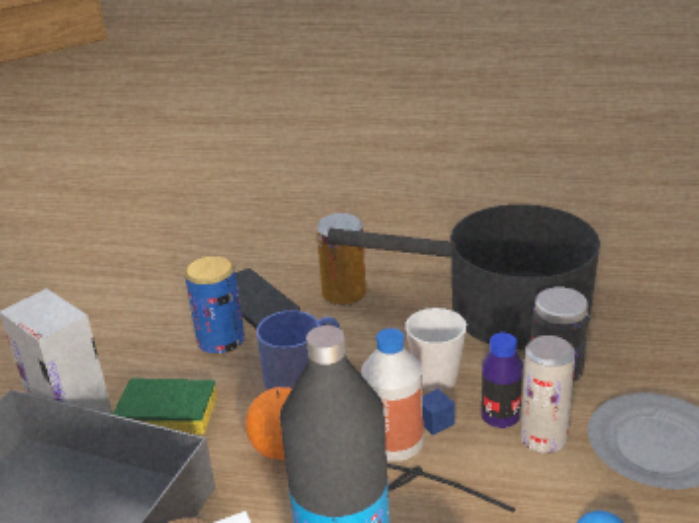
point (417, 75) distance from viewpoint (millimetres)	2092
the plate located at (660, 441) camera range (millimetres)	1012
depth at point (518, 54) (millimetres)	2183
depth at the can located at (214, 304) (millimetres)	1160
